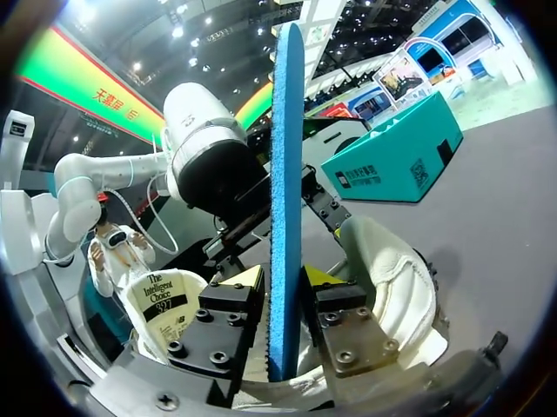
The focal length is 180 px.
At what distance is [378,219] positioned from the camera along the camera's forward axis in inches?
12.91

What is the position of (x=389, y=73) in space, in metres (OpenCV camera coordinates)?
(3.934, -4.675, 4.737)

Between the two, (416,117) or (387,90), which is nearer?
(416,117)

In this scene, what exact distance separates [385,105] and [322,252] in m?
7.96

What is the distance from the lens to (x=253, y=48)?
472.3 centimetres

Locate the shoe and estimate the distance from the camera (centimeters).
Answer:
[392, 287], 6.9 centimeters

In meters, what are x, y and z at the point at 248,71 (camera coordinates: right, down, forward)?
(-1.310, -4.938, 5.752)

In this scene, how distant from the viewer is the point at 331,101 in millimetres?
6723

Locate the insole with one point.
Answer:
(286, 174)

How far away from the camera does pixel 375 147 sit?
29.5 cm

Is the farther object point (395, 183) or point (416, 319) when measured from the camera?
point (395, 183)

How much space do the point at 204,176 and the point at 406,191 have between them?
32.6 cm

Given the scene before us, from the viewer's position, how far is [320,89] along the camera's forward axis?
264.61 inches

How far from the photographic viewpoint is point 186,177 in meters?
0.12

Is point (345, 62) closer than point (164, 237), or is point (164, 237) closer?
point (164, 237)

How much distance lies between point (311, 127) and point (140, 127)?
5.61m

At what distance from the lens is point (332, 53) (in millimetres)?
6095

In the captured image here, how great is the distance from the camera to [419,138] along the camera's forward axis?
26.1 centimetres

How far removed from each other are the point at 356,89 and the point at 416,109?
828.7 cm
